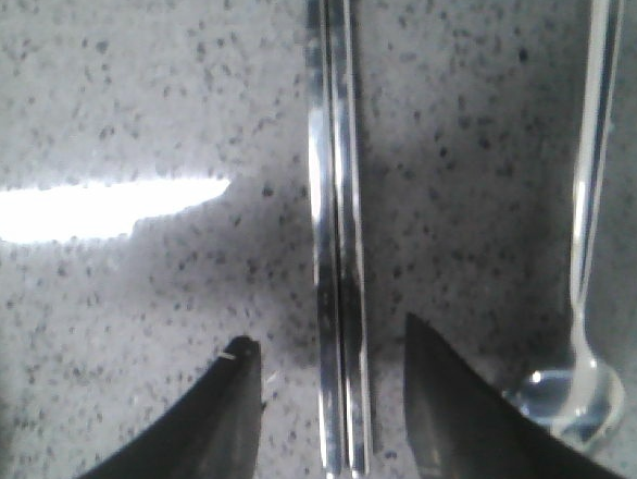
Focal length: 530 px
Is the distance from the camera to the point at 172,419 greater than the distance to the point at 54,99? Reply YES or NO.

NO.

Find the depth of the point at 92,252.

134 millimetres.

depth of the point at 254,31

119 millimetres.

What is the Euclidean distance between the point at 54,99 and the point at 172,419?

81 millimetres.

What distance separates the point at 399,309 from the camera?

139 millimetres.

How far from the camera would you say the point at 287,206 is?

131 millimetres.

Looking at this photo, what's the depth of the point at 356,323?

139 millimetres.

